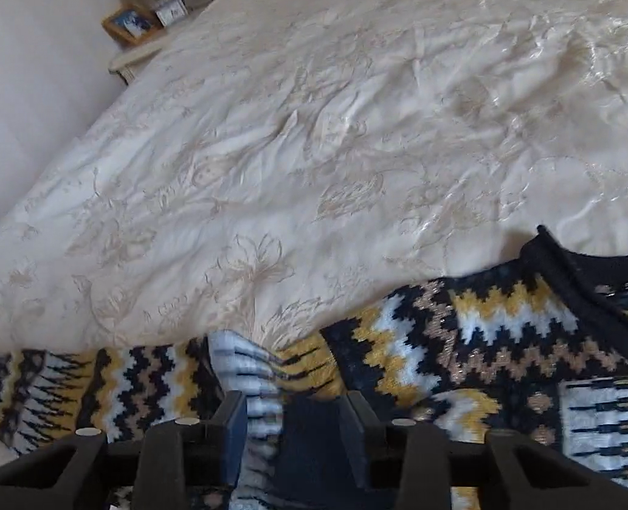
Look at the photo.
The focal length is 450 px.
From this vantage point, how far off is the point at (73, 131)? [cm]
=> 139.2
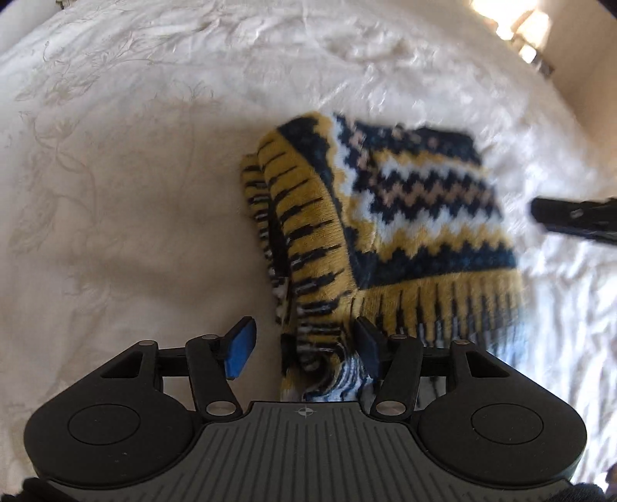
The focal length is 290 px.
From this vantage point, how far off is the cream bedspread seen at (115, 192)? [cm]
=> 16.7
